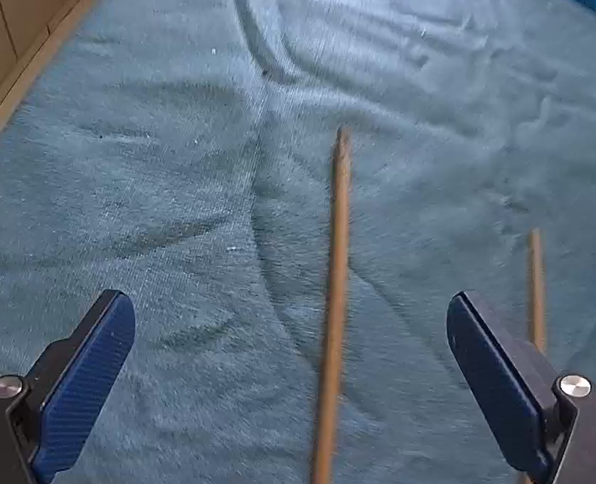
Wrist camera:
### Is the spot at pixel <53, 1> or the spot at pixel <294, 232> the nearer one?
The spot at pixel <294, 232>

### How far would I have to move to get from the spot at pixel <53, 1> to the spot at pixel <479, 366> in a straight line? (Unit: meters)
1.426 m

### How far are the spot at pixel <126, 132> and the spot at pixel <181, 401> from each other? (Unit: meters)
0.142 m

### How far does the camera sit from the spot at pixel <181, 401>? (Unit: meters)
0.177 m

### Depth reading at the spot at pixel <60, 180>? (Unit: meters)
0.199 m

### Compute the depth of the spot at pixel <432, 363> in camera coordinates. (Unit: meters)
0.211 m

